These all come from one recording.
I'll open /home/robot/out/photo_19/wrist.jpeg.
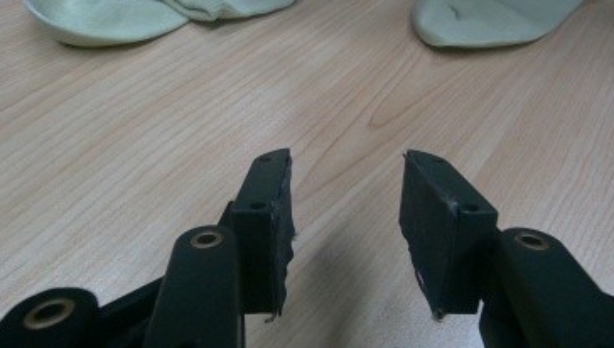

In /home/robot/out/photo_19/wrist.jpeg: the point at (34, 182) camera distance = 14 cm
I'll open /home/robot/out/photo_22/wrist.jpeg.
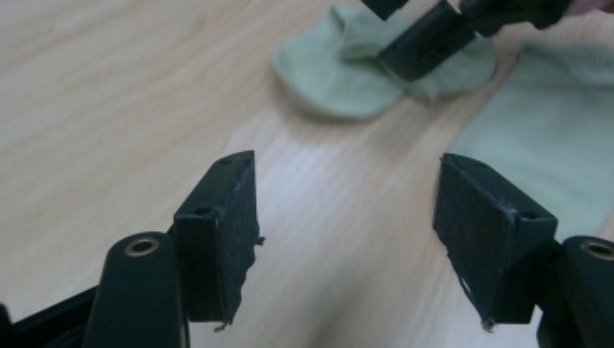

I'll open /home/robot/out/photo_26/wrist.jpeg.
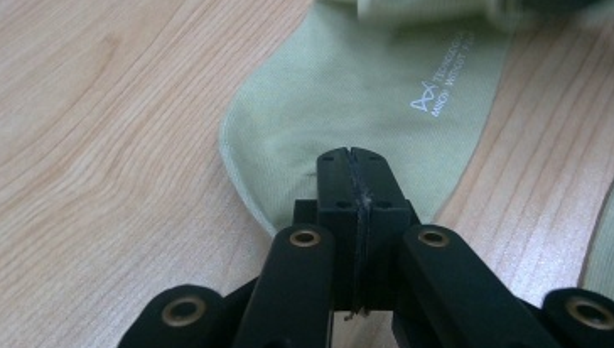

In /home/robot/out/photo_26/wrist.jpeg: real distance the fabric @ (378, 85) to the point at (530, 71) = 6 cm
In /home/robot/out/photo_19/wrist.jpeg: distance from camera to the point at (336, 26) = 20 cm
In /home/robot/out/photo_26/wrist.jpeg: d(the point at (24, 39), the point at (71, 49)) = 2 cm
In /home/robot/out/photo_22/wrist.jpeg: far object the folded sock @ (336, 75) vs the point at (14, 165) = the folded sock @ (336, 75)
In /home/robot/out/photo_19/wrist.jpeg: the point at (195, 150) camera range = 15 cm
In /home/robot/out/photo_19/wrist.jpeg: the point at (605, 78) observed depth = 19 cm
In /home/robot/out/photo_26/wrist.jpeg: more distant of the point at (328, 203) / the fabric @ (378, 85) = the fabric @ (378, 85)
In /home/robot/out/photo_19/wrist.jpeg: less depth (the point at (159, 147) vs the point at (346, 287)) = the point at (346, 287)
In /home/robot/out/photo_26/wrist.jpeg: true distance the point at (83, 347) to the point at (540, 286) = 13 cm
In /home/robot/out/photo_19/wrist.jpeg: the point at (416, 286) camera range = 12 cm
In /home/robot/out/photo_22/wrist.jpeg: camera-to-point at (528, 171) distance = 18 cm
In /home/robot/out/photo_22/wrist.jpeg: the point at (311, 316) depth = 14 cm
